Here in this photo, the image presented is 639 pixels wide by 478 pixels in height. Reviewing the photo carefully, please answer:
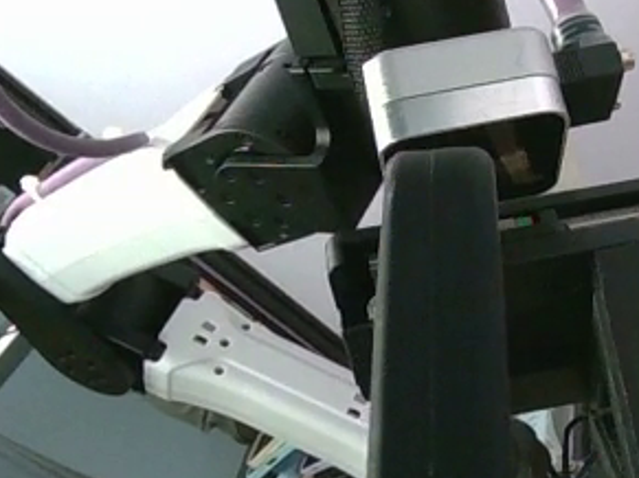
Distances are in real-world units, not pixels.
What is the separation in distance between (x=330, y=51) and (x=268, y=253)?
22.68 inches

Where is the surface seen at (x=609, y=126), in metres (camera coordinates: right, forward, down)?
(0.248, 0.714, -0.098)

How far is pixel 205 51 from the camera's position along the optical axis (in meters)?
0.767

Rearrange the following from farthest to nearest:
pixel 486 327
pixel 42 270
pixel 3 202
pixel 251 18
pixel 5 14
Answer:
1. pixel 3 202
2. pixel 5 14
3. pixel 251 18
4. pixel 42 270
5. pixel 486 327

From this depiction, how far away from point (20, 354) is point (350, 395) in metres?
0.626

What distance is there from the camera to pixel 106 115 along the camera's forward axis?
2.743 feet

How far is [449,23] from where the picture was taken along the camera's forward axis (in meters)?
0.261

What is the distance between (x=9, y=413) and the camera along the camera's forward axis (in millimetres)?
3493

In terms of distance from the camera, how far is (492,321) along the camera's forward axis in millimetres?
79

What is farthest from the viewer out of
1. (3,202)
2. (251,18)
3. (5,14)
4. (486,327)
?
(3,202)

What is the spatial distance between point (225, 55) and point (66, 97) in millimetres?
167

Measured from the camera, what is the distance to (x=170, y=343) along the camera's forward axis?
0.538 metres

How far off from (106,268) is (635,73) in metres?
0.448

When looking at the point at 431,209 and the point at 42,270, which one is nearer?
the point at 431,209

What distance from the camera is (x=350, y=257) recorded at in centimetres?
24.2

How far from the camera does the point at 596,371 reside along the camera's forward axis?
0.237 m

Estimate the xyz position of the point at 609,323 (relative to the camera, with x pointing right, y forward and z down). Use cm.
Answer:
(7.3, 20.7, 2.1)

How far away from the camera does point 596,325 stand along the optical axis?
8.45 inches

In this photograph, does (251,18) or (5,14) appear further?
(5,14)

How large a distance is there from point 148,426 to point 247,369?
325.1 centimetres

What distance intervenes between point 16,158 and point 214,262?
1.020ft

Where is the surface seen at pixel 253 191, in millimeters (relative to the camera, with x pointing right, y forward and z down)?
(-24, 345, -18)

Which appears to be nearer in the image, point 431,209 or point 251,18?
point 431,209
